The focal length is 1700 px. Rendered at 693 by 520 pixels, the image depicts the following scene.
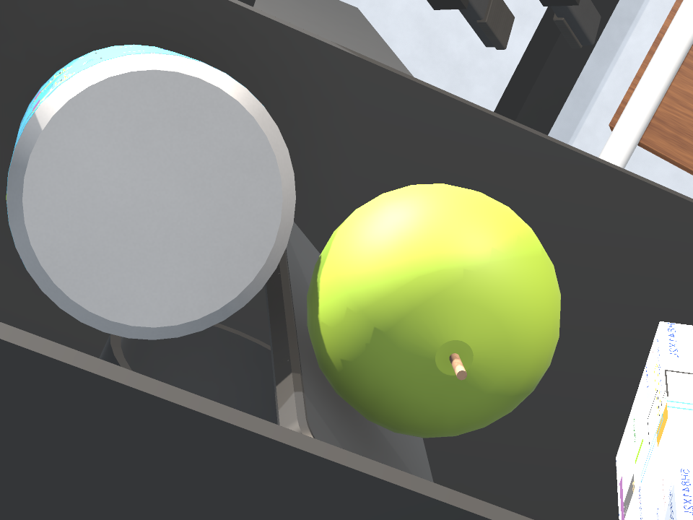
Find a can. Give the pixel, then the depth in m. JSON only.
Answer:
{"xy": [149, 193], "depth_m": 0.433}

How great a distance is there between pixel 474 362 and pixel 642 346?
20.1 centimetres

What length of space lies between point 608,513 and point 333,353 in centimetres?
23.6

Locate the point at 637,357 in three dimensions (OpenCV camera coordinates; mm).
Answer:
(103, 34, 603)

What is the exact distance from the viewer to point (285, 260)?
1.599 feet

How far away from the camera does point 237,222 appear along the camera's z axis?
1.435 ft

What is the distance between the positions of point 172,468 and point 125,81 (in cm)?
18.0

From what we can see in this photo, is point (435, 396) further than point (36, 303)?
No

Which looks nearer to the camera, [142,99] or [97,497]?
[97,497]

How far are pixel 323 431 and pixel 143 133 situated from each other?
8.9cm

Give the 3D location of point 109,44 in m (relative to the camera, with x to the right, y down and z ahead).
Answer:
(-0.075, -0.068, 0.541)

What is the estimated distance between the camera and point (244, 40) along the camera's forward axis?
1.787 feet

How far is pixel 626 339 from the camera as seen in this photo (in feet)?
1.968

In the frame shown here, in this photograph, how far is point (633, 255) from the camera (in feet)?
1.928

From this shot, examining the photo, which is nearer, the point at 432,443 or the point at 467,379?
the point at 467,379

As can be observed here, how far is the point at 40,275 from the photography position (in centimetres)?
43.3

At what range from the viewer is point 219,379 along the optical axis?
0.504 metres

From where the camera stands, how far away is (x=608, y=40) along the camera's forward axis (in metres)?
2.879
